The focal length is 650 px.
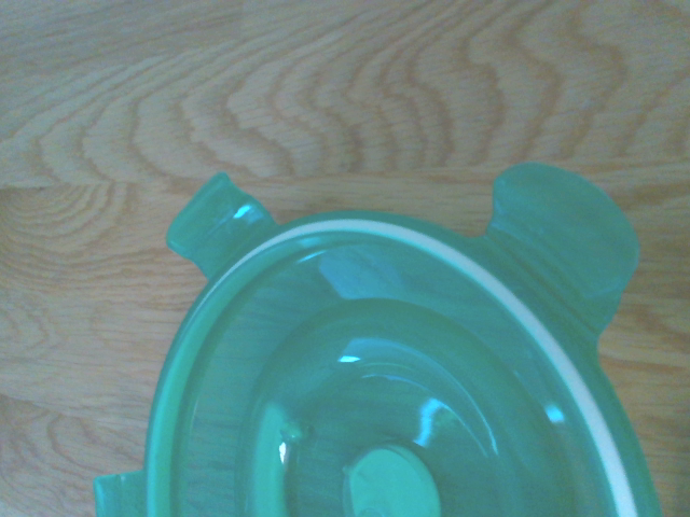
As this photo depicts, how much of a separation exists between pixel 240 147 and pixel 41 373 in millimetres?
155

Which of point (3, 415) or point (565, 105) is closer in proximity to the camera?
point (565, 105)

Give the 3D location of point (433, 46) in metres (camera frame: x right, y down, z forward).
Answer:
(0.025, -0.059, 0.189)

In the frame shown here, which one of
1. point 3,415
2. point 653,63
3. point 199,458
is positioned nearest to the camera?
point 653,63

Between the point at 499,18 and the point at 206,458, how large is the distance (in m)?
0.163

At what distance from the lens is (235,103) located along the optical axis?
235mm

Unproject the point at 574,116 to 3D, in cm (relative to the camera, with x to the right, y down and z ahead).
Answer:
(5.7, -3.4, 16.4)

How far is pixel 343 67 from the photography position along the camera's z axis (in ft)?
0.679

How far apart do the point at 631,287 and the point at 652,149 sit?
3.3 cm

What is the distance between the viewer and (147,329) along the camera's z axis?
0.851 feet

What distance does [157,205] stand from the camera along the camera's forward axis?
258 mm

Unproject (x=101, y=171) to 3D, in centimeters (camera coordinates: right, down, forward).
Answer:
(-10.5, -3.5, 28.1)

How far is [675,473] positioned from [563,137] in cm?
8.3

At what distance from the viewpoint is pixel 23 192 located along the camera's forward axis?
1.045 ft

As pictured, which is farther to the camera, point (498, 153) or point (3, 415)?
point (3, 415)

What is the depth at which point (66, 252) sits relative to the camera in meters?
0.294

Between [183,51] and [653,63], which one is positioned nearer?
[653,63]

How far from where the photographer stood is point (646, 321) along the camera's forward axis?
0.503 feet

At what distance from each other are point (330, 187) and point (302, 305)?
0.039m

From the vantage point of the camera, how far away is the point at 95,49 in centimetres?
28.9

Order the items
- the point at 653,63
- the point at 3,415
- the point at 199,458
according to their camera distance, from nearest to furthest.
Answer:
the point at 653,63
the point at 199,458
the point at 3,415

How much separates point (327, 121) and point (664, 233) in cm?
10.5

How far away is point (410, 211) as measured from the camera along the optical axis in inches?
7.50
